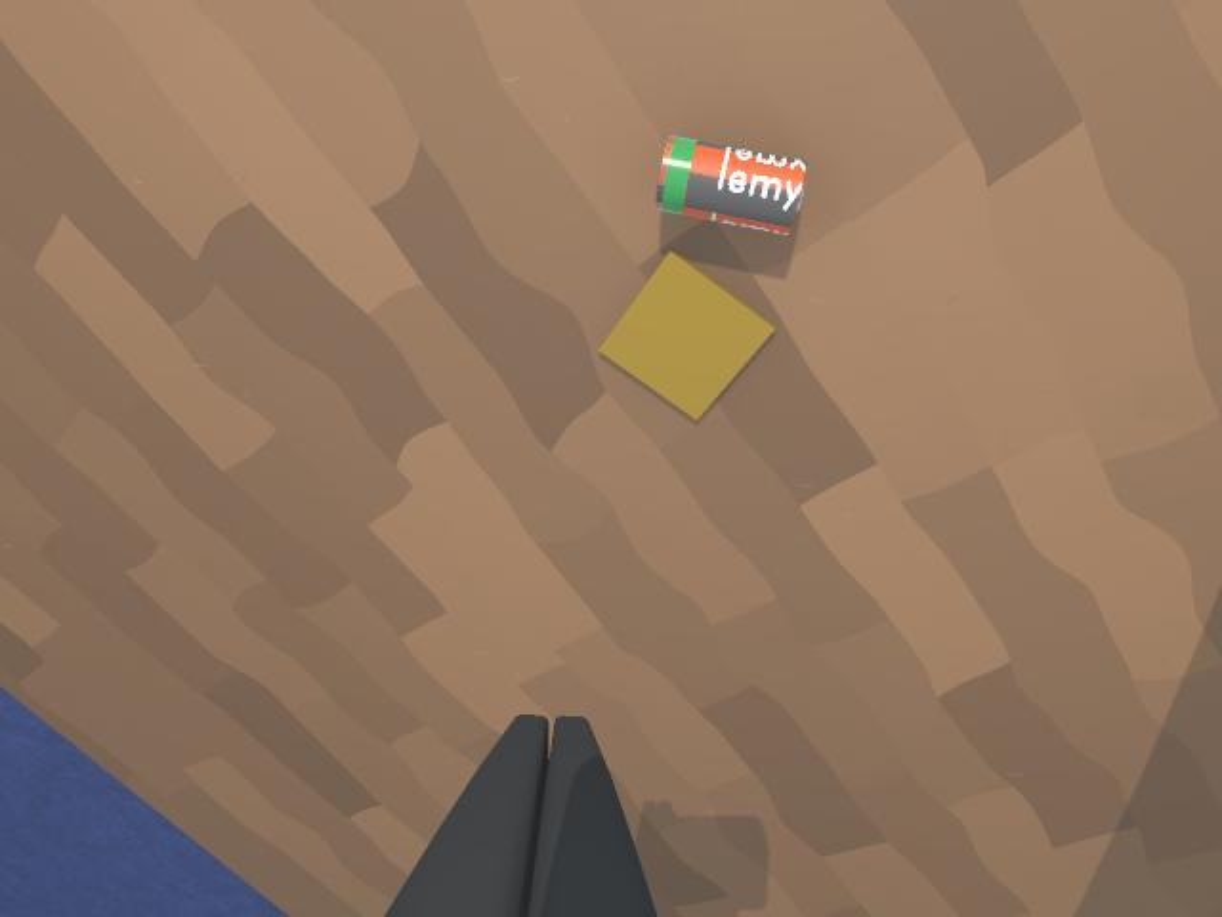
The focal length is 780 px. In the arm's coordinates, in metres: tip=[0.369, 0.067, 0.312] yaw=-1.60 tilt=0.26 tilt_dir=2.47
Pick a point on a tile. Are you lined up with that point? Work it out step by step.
Tile: at (686, 335)
Where the gripper would land: (678, 332)
Gap right in the picture ≈ 0.003 m
Gap up in the picture ≈ -0.002 m
Picture right, in the arm's axes = (cos(yaw), sin(yaw)) = (cos(-1.60), sin(-1.60)) = (-0.029, -1.000)
Picture up, in the arm's axes = (-sin(yaw), cos(yaw)) = (1.000, -0.029)
Move = gap right × picture right + gap up × picture up = 0.003 × (-0.029, -1.000) + (-0.002) × (1.000, -0.029) = (-0.002, -0.003) m
Goal = tip + move = (0.369, 0.067) + (-0.002, -0.003) = (0.367, 0.064) m
Distance to move = √((-0.002)² + (-0.003)²) = 0.004 m
Lined up (within 0.02 m)? 0.004 < 0.02, so yes
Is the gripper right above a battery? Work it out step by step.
Battery: at (730, 184)
Where the gripper would land: (678, 332)
Gap right in the picture ≈ 0.016 m
Gap up in the picture ≈ 0.063 m
Picture right, in the arm's axes = (cos(yaw), sin(yaw)) = (cos(-1.60), sin(-1.60)) = (-0.029, -1.000)
Picture up, in the arm's axes = (-sin(yaw), cos(yaw)) = (1.000, -0.029)
Move = gap right × picture right + gap up × picture up = 0.016 × (-0.029, -1.000) + 0.063 × (1.000, -0.029) = (0.063, -0.018) m
Goal = tip + move = (0.369, 0.067) + (0.063, -0.018) = (0.432, 0.049) m
Distance to move = √(0.063² + (-0.018)²) = 0.066 m
Lined up (within 0.02 m)? 0.066 ≥ 0.02, so no
